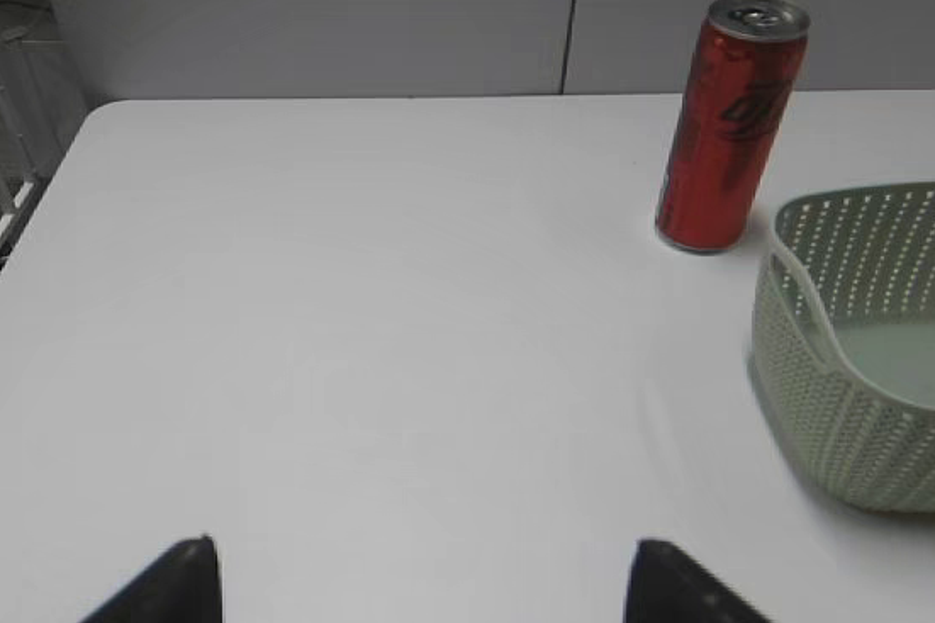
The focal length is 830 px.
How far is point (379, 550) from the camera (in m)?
0.397
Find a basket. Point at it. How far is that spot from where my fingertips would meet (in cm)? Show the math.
Where the fingertips would meet: pixel (422, 607), depth ~ 12.0 cm
Basket: pixel (849, 311), depth ~ 47.7 cm
Forward = object depth - fingertip depth = 47.7 - 12.0 = 35.7 cm
Right of the fingertips ~ 24.9 cm
Down from the fingertips ~ -7.2 cm
Total distance = sqrt(forward**2 + right**2 + down**2) = sqrt(35.7**2 + 24.9**2 + (-7.2)**2) = 44.1 cm
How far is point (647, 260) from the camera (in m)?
0.538
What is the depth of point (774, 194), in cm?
58.3
